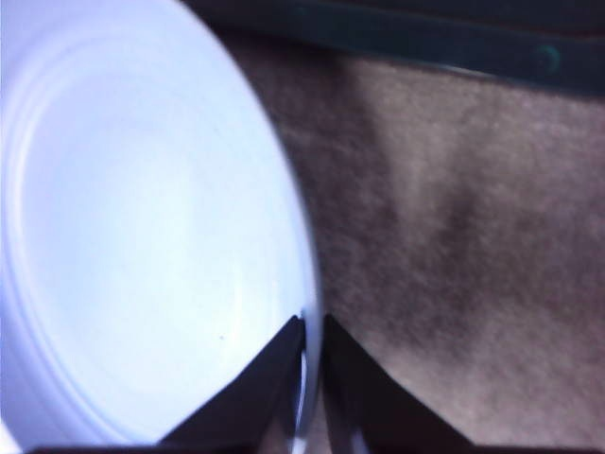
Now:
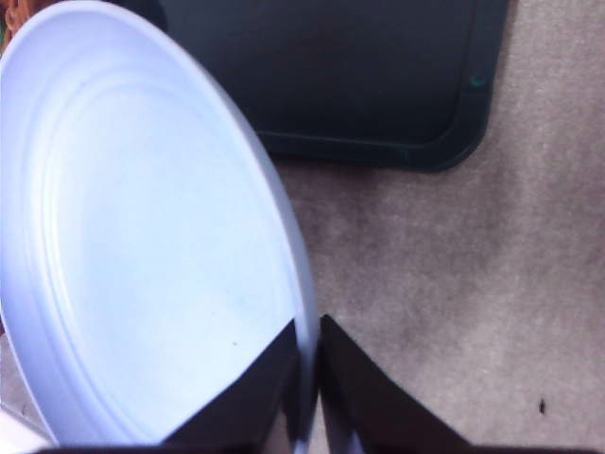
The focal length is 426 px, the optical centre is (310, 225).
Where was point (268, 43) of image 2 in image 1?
out of view
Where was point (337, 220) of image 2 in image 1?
[378, 180]
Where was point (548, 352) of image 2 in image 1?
out of view
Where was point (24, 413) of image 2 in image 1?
out of view
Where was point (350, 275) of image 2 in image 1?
[395, 281]
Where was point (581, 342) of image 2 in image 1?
out of view
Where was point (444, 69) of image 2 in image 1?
out of view
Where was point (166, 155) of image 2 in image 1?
out of view
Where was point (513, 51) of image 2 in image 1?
out of view
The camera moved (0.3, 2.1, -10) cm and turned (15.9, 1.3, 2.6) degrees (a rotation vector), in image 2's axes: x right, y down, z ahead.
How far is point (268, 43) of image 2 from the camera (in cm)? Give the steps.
In image 1: out of view, so can't triangulate
Depth by eye ≈ 23.5 cm
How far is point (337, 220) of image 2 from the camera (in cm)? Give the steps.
In image 1: (378, 180)
Lens distortion: small
Without the rotation = (378, 180) rotated by (-15.9, -1.3, -2.6) degrees = (369, 296)
Shift in y = 296 - 220 = 76 px
Pixels from centre = 296 - 225 = 71 px
Depth = (focal length × move down - pixels from centre × move ahead) / shift = (426 × 2.1 - 71 × (-10)) / 76 = (894.6 - (-710)) / 76 = 1604.6 / 76 = 21.1 cm
